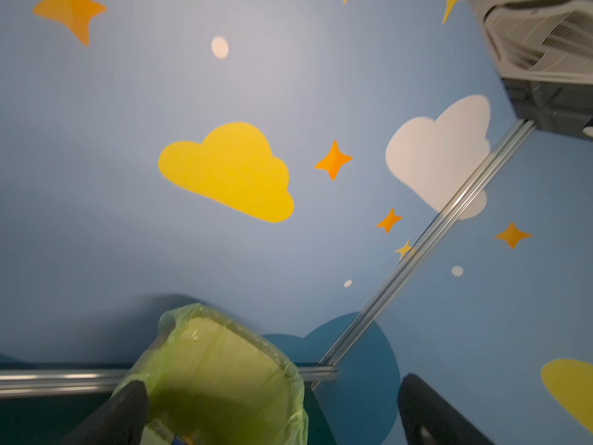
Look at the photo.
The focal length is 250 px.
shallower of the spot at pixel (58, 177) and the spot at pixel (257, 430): the spot at pixel (58, 177)
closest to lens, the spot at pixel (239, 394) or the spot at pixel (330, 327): the spot at pixel (239, 394)
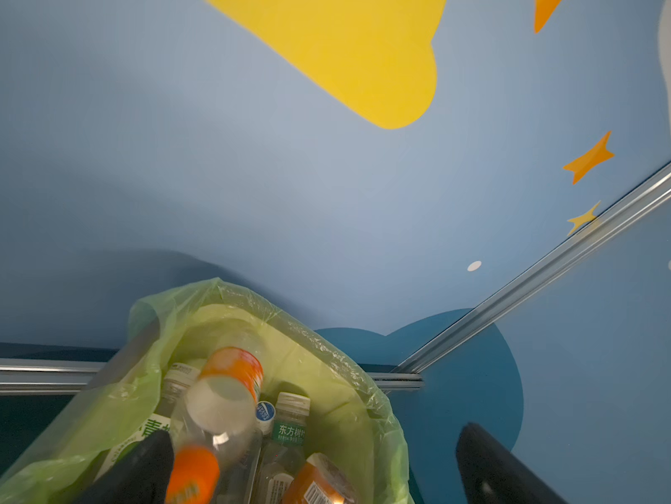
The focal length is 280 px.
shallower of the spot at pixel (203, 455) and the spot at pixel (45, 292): the spot at pixel (203, 455)
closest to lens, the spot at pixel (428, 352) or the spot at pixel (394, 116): the spot at pixel (394, 116)
